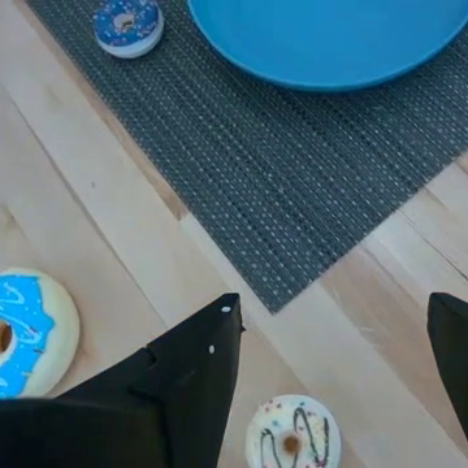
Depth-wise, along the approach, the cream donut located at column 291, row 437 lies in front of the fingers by 0.077 m.
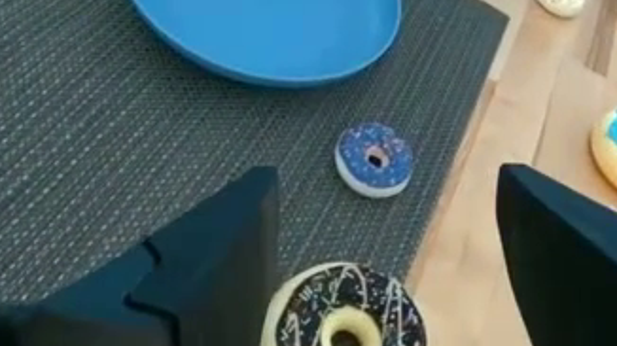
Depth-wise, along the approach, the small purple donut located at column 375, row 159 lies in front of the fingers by 0.252 m.
